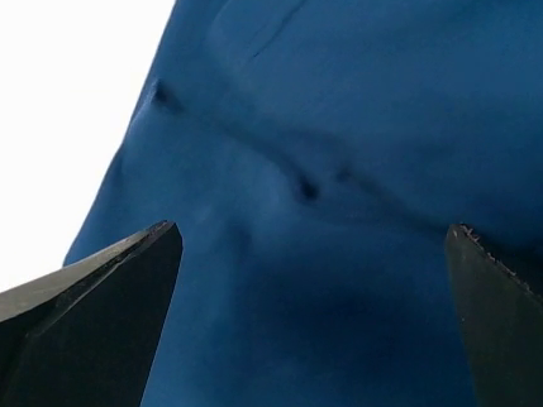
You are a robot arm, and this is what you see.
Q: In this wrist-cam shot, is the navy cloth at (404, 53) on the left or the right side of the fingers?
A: Right.
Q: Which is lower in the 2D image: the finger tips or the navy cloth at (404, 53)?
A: The finger tips.
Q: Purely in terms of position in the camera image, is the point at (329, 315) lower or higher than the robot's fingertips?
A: Lower.
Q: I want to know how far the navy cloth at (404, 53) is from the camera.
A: 160 millimetres.
